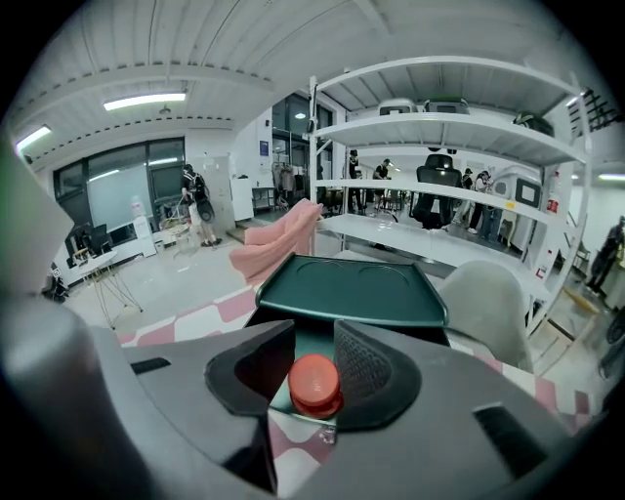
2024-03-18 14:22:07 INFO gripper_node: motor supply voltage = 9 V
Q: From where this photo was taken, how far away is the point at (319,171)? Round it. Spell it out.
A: Two hundred eighty-nine centimetres
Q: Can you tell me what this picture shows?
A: A gripper holds a small object with a round red top in a bright workshop-like room with white shelves, a pink seat, a dark green tray and people in the background.
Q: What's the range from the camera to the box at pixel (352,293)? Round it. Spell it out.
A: Twenty centimetres
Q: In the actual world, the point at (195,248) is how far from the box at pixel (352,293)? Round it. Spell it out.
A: Three hundred fifty centimetres
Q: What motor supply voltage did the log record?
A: 9 V
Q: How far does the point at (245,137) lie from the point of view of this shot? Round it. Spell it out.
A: Three hundred thirty-four centimetres
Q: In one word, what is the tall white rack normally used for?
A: Storage
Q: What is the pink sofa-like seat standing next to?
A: It stands next to the white metal shelving unit.
